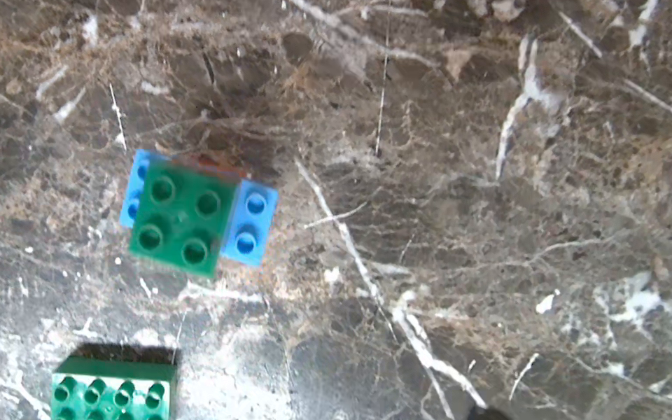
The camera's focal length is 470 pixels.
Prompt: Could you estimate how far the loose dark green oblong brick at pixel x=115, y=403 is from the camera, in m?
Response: Maybe 0.234 m.

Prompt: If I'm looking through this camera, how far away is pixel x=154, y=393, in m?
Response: The depth is 0.237 m.

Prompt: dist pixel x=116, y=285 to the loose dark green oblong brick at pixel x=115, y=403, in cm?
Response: ~5.7 cm

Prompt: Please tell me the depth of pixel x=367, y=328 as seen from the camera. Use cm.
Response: Pixel x=367, y=328 sits about 27.4 cm away.

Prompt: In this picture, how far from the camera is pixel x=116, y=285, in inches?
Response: Estimated at 9.8 in.

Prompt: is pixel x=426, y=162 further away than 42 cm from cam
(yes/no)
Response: No.

